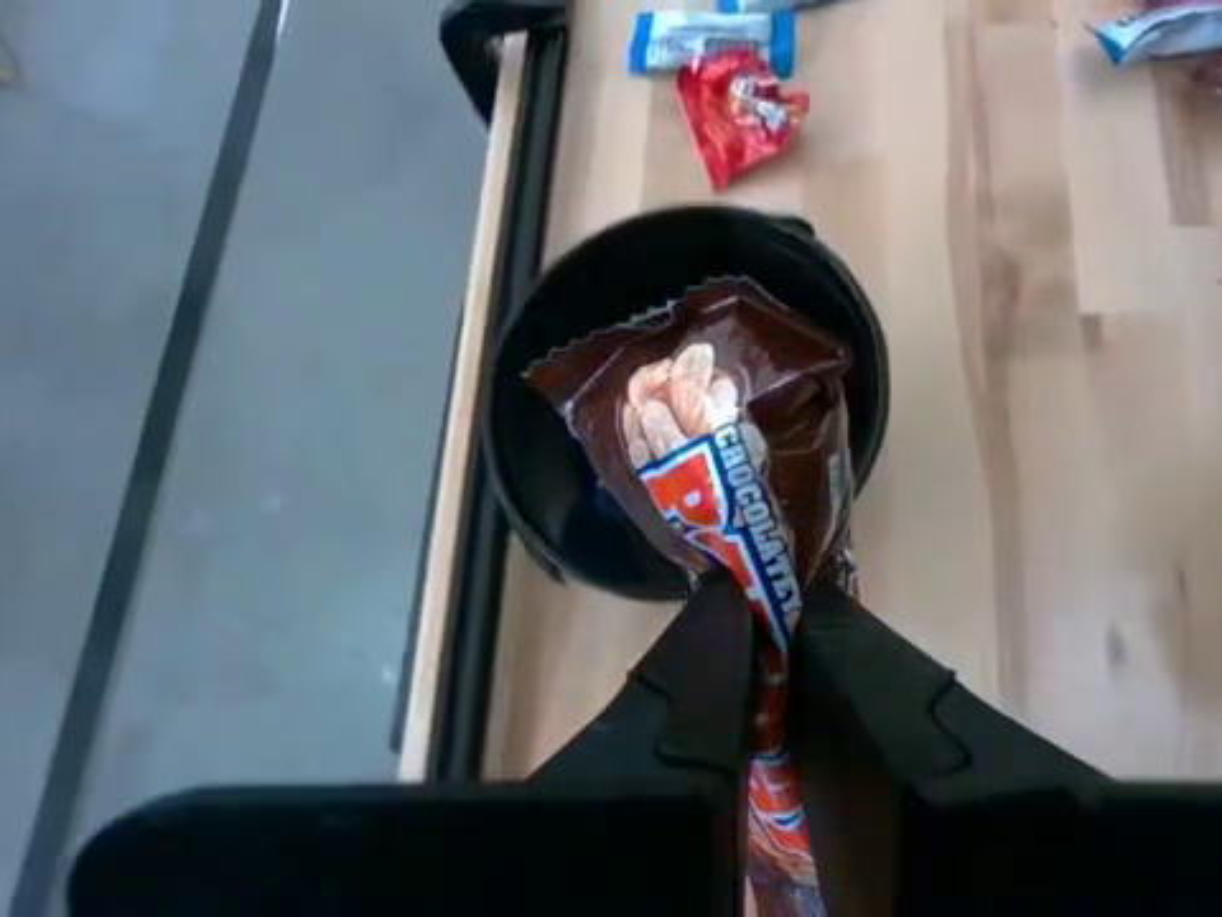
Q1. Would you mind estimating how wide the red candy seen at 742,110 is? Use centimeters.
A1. 5.5

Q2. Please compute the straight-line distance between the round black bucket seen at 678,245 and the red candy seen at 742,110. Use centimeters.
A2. 15.1

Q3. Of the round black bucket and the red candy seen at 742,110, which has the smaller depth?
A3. round black bucket

